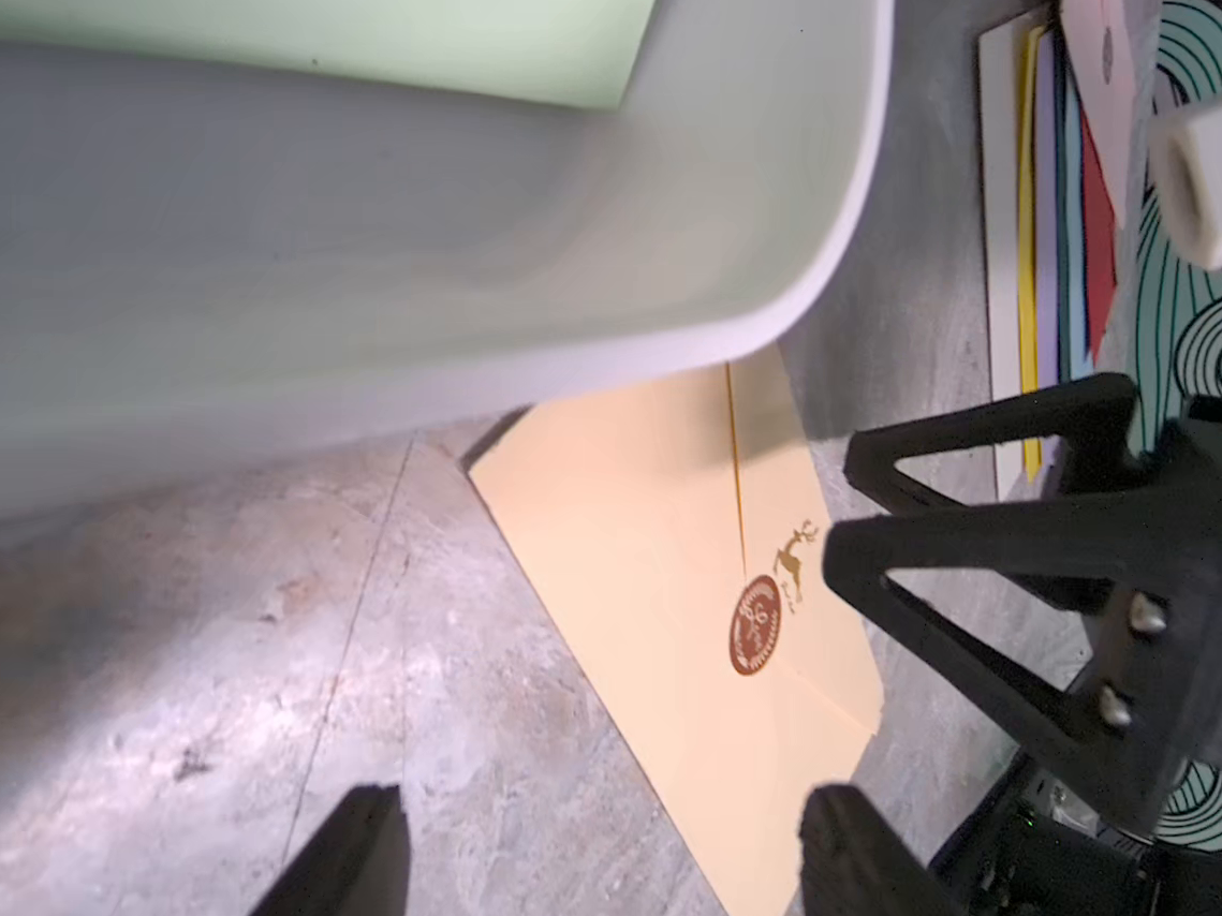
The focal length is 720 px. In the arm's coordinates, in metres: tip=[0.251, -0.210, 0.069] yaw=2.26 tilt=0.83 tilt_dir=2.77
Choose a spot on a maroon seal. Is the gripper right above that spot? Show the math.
Maroon seal: pixel (756, 619)
Going straight down, the gripper lands at: (375, 654)
Offset right in the picture ≈ 0.132 m
Offset up in the picture ≈ -0.030 m, ignoring height (the point only appears above the landing spot because of the viewpoint)
Picture right, in the arm's axes = (cos(yaw), sin(yaw)) = (cos(2.26), sin(2.26)) = (-0.636, 0.772)
Picture up, in the arm's axes = (-sin(yaw), cos(yaw)) = (-0.772, -0.636)
Move = offset right · picture right + offset up · picture up = 0.132 · (-0.636, 0.772) + (-0.030) · (-0.772, -0.636) = (-0.061, 0.121) m
New position = tip + move = (0.251, -0.210) + (-0.061, 0.121) = (0.190, -0.089) m
Length of the move = √((-0.061)² + 0.121²) = 0.136 m
Lined up (within 0.02 m)? 0.136 ≥ 0.02, so no
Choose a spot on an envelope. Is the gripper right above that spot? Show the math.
Envelope: pixel (649, 489)
Going straight down, the gripper lands at: (375, 654)
Offset right in the picture ≈ 0.078 m
Offset up in the picture ≈ 0.019 m
Picture right, in the arm's axes = (cos(yaw), sin(yaw)) = (cos(2.26), sin(2.26)) = (-0.636, 0.772)
Picture up, in the arm's axes = (-sin(yaw), cos(yaw)) = (-0.772, -0.636)
Move = offset right · picture right + offset up · picture up = 0.078 · (-0.636, 0.772) + 0.019 · (-0.772, -0.636) = (-0.064, 0.048) m
New position = tip + move = (0.251, -0.210) + (-0.064, 0.048) = (0.187, -0.162) m
Length of the move = √((-0.064)² + 0.048²) = 0.080 m
Lined up (within 0.02 m)? 0.080 ≥ 0.02, so no
